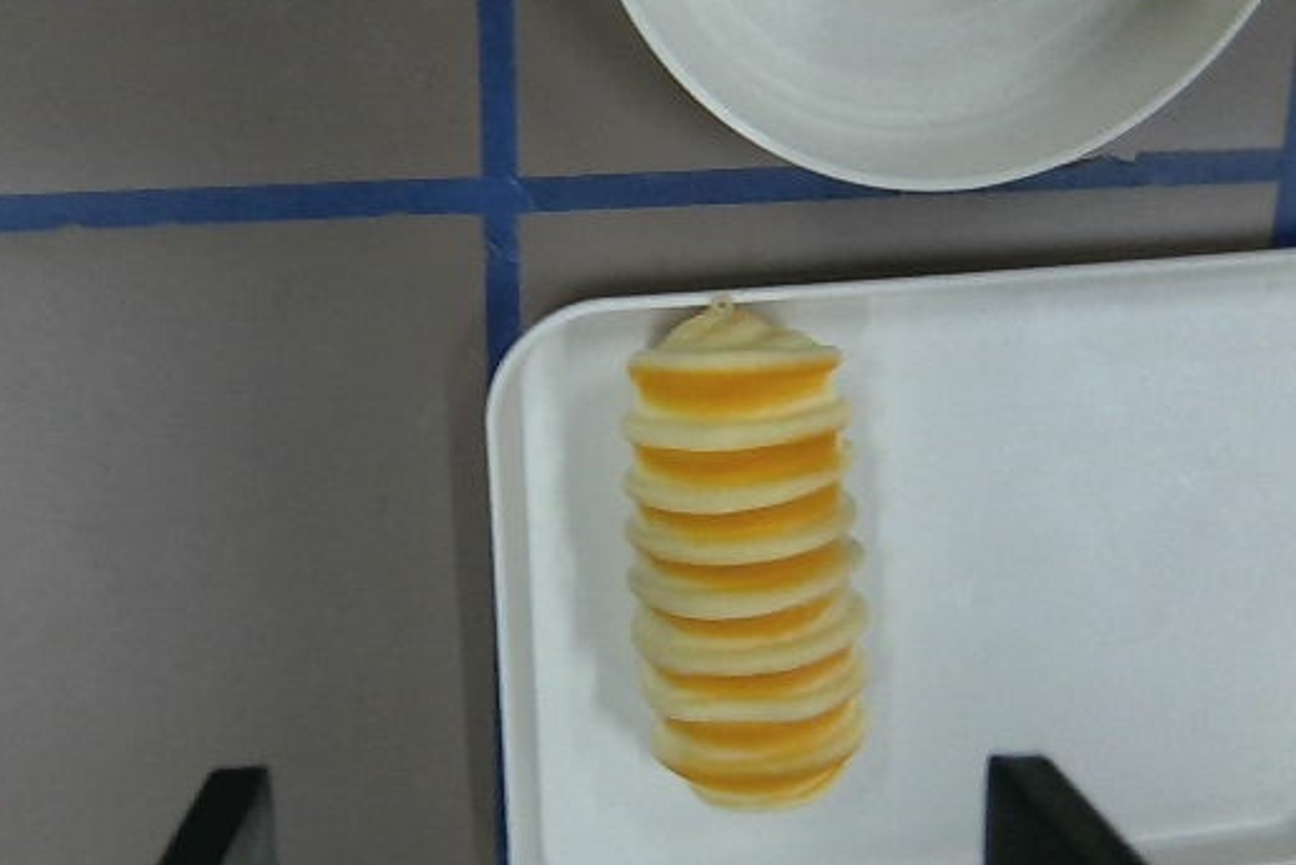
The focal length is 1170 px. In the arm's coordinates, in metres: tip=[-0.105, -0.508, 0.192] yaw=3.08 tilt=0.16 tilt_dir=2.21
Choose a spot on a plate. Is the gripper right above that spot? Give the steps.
Plate: at (896, 26)
Spot straight below the gripper: (512, 433)
Gap right in the image ≈ 0.108 m
Gap up in the image ≈ 0.113 m
Image right, in the arm's axes = (cos(yaw), sin(yaw)) = (cos(3.08), sin(3.08)) = (-0.998, 0.062)
Image up, in the arm's axes = (-sin(yaw), cos(yaw)) = (-0.062, -0.998)
Move = gap right × image right + gap up × image up = 0.108 × (-0.998, 0.062) + 0.113 × (-0.062, -0.998) = (-0.115, -0.106) m
Target = tip + move = (-0.105, -0.508) + (-0.115, -0.106) = (-0.220, -0.614) m
Length of the move = √((-0.115)² + (-0.106)²) = 0.156 m
Lined up (within 0.02 m)? 0.156 ≥ 0.02, so no
